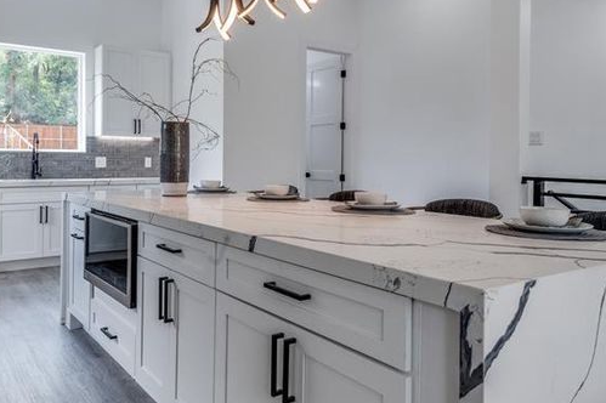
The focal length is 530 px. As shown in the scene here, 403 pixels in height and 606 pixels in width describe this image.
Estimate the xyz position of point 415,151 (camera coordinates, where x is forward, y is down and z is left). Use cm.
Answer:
(533, -51, -111)

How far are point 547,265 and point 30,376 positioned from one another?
2.47 metres

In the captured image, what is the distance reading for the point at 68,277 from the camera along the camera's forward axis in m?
3.29

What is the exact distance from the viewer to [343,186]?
609cm

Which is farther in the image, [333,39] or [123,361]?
[333,39]

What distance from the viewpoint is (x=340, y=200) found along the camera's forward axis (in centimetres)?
308

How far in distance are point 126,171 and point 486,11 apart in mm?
4089

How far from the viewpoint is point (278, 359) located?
1477mm

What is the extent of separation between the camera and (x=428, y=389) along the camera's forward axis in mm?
1053

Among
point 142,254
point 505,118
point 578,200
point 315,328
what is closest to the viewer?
point 315,328

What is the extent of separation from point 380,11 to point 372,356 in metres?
5.09

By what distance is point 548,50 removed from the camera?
440cm

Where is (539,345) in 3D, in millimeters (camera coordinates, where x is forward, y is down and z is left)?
(1072, 272, -450)

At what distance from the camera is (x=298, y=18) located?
17.7 feet

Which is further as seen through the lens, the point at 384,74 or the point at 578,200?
the point at 384,74

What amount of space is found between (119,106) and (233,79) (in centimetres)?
145

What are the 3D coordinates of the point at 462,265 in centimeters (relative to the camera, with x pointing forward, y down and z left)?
(115, 13, -33)

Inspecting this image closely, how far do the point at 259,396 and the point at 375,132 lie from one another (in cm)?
450

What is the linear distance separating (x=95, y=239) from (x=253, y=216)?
1.15 m

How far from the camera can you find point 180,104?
5.63 metres

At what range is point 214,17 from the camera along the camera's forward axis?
10.1ft

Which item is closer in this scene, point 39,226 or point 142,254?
point 142,254

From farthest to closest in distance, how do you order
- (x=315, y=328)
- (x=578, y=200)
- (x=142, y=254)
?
(x=578, y=200), (x=142, y=254), (x=315, y=328)
